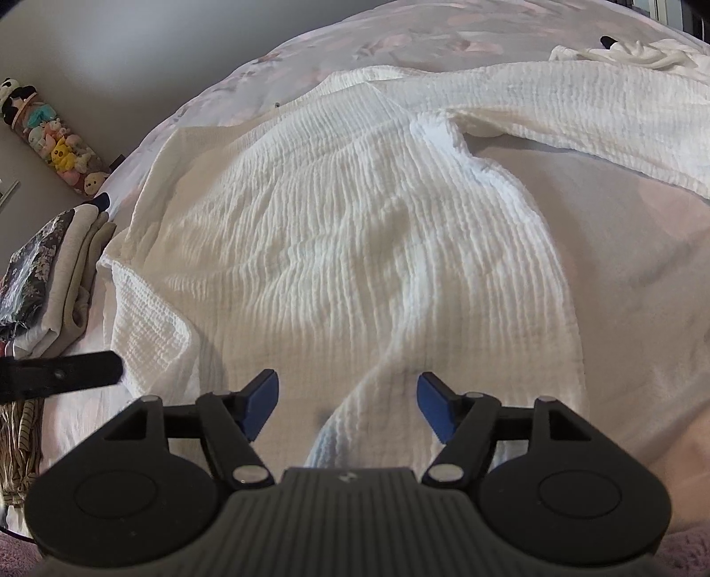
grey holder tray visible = No
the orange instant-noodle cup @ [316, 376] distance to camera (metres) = Not in this picture
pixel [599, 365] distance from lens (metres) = 0.132
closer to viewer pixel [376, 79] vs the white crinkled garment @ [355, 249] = white crinkled garment @ [355, 249]
